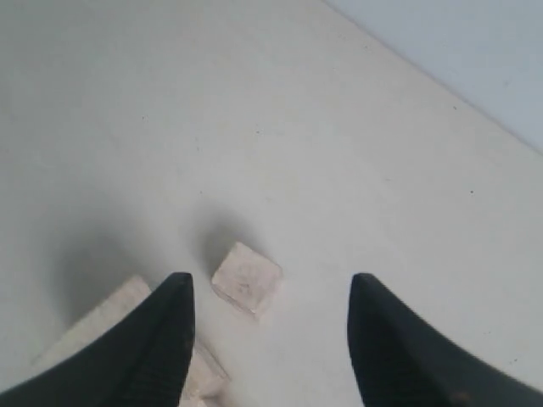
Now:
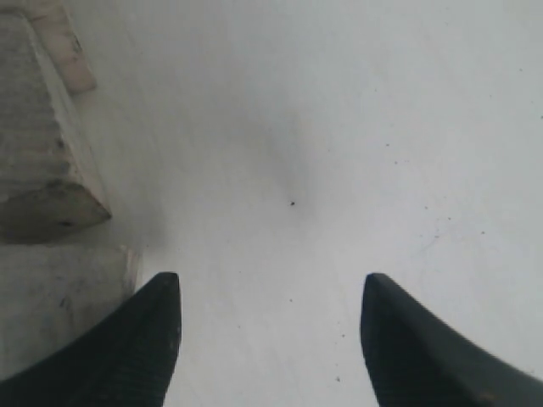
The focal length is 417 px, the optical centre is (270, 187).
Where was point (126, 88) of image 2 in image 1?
out of view
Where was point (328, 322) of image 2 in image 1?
out of view
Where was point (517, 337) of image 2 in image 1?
out of view
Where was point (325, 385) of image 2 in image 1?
out of view
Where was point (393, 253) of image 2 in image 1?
out of view
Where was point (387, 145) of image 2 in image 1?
out of view
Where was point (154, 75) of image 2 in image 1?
out of view
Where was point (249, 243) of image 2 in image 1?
out of view
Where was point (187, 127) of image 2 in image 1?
out of view
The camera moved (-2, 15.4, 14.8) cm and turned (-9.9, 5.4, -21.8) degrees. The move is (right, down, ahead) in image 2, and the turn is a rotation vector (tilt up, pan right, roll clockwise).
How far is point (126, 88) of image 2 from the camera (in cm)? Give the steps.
Same point in image 1: out of view, so can't triangulate
Depth by eye ≈ 15.9 cm
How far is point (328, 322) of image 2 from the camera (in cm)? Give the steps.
Same point in image 1: out of view, so can't triangulate
Depth by eye ≈ 15.0 cm
